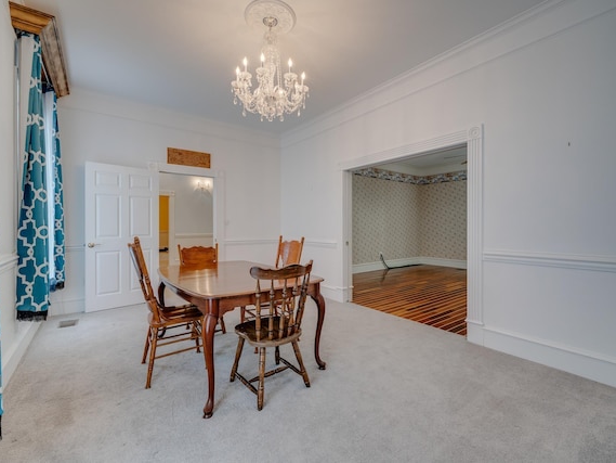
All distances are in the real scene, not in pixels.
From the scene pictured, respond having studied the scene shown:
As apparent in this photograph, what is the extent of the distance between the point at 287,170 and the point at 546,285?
169 inches

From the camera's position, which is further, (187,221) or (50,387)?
(187,221)

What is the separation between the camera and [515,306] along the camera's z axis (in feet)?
8.72

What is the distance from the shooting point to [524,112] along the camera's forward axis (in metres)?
2.60

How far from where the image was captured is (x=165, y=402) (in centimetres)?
190

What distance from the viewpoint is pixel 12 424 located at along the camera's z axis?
1667 millimetres

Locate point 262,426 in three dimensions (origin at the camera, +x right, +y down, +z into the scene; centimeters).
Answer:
(-26, 112, 167)

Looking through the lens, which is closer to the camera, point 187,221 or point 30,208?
point 30,208

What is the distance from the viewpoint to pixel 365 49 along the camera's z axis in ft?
9.83

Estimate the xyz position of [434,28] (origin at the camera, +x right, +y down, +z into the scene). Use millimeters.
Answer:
(1170, -1874, 2700)

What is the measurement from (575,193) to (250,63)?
3312mm

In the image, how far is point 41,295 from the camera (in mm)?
2597

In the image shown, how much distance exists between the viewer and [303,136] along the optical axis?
5.21 meters

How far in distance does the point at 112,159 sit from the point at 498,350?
526 centimetres

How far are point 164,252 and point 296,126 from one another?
6029 mm

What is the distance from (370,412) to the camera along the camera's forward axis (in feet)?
5.92

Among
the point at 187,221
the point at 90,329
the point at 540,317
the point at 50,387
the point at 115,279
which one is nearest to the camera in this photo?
the point at 50,387

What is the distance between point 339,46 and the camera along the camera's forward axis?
2938 mm

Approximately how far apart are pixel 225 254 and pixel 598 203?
4.77 m

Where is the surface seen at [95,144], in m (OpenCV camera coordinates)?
(-2.97, -1.21, 4.04)

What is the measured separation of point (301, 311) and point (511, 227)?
210 centimetres

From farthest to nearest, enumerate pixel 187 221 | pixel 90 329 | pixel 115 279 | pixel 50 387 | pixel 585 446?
1. pixel 187 221
2. pixel 115 279
3. pixel 90 329
4. pixel 50 387
5. pixel 585 446

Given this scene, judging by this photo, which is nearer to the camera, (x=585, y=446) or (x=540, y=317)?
(x=585, y=446)
